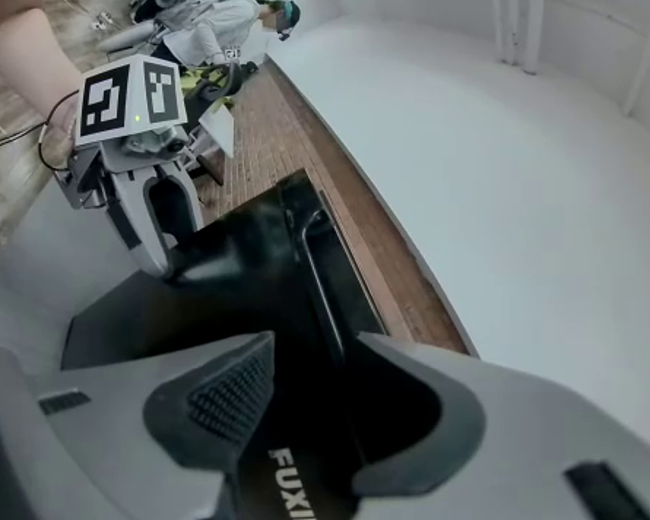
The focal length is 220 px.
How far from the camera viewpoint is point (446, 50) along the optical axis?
1178mm

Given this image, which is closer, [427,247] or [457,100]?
[427,247]

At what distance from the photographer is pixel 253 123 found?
6.313 feet

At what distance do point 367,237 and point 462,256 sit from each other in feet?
1.315

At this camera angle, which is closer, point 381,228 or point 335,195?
point 381,228

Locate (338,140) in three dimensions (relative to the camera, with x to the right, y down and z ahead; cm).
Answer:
(8.2, -68.0, 115.2)

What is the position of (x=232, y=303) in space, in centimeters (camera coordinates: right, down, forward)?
(-6.6, 3.3, 15.4)

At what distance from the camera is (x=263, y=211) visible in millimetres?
177

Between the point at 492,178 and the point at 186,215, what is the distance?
1.000m

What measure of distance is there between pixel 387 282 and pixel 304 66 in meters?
2.514

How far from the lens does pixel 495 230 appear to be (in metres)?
0.657

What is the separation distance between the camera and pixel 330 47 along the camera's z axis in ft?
6.450

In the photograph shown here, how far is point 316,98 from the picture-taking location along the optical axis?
1445mm

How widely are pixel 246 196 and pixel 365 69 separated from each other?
4.733 feet

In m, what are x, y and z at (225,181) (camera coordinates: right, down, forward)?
(-0.795, -0.611, 1.586)

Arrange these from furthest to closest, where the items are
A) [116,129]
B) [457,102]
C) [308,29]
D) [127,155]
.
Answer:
[308,29]
[457,102]
[127,155]
[116,129]

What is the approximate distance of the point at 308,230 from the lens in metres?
0.154

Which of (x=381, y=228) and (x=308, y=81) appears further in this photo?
(x=308, y=81)

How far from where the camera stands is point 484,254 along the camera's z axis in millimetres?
647

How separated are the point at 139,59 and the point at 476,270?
2.809ft

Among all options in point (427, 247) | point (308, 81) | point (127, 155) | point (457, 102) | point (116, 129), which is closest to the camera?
point (116, 129)

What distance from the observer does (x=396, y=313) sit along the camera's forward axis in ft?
2.608

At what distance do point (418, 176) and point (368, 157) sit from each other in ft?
0.904
